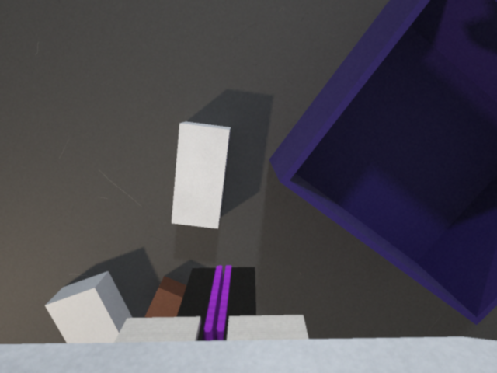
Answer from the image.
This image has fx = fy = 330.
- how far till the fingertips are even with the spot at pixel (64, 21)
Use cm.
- Approximately 12.6 centimetres.
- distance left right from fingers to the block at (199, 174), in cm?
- That's 2.3 centimetres to the left.
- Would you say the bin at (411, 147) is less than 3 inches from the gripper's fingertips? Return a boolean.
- False
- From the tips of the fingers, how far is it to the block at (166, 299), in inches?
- 5.4 inches in a straight line.
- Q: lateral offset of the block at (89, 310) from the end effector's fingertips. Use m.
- Just about 0.099 metres to the left.
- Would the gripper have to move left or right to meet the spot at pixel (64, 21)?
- left
